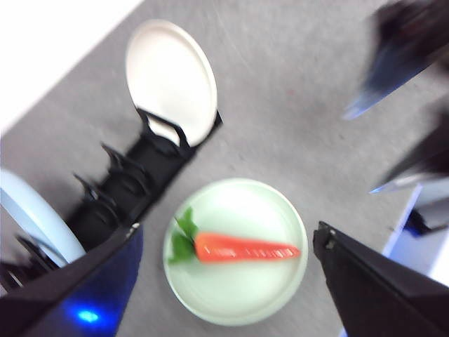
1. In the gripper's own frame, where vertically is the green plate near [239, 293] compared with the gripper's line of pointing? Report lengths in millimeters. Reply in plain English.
Approximately 233 mm down.
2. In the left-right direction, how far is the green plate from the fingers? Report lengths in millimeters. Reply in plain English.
13 mm to the right, roughly.
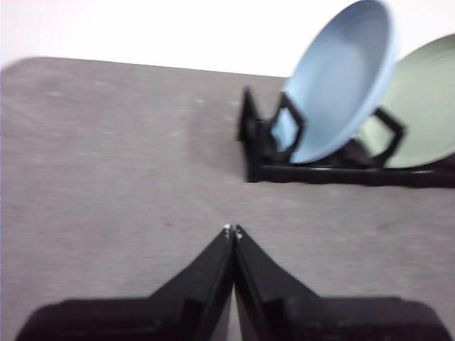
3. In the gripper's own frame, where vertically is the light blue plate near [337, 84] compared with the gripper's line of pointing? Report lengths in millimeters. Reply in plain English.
Approximately 32 mm up.
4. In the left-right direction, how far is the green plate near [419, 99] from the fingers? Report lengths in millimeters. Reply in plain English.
255 mm to the right, roughly.
